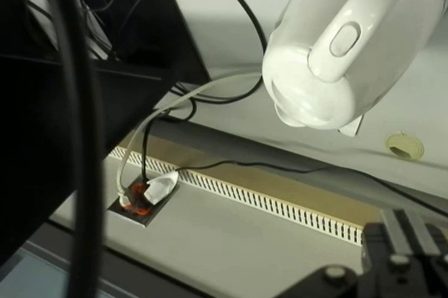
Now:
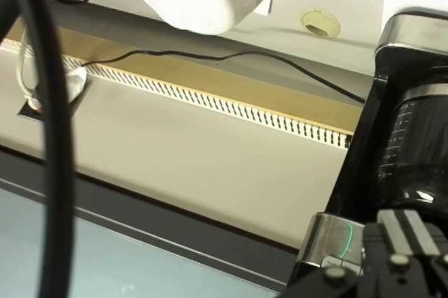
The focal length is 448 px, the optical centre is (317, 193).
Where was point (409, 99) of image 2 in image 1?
out of view
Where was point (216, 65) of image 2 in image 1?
[298, 178]
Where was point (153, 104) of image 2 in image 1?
[232, 210]
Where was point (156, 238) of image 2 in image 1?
out of view
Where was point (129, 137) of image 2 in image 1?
[205, 239]
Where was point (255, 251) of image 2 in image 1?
out of view
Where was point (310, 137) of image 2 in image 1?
hidden
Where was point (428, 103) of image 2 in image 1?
out of view
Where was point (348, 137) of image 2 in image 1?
hidden
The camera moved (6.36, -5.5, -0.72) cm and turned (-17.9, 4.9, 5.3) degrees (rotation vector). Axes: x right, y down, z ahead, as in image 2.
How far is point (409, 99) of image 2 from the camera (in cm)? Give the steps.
Match in image 1: out of view, so can't triangulate
Estimated depth ≈ 44.6 cm
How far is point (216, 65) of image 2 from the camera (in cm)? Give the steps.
Match in image 1: (298, 178)
Lens distortion: small
Corrected for the turn = (298, 178) rotated by (17.9, -4.9, -5.3) degrees = (249, 35)
Shift in x = 249 - 216 = 33 px
Pixels from centre = 249 - 317 = -68 px
Depth = (focal length * move right - pixels from centre * move ahead) / shift = (448 * 6.36 - (-68) * (-0.72)) / 33 = (2849.28 - 48.96) / 33 = 2800.32 / 33 = 84.9 cm
